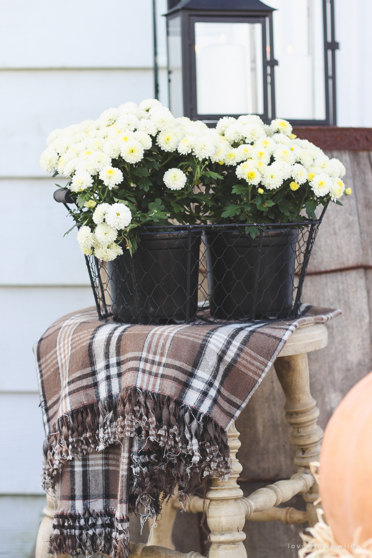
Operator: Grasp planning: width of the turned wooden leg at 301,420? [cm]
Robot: 5.9 cm
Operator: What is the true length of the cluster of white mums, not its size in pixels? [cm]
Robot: 47.6 cm
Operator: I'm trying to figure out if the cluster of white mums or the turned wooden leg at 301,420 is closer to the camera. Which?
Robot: the cluster of white mums
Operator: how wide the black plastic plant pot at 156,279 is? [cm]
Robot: 15.3 cm
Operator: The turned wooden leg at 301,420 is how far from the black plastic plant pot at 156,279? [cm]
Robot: 40.8 cm
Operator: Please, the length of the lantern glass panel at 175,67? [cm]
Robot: 20.1 cm
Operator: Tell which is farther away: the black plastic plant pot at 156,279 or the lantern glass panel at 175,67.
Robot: the lantern glass panel
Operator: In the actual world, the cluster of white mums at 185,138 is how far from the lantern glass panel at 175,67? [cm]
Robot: 39.2 cm
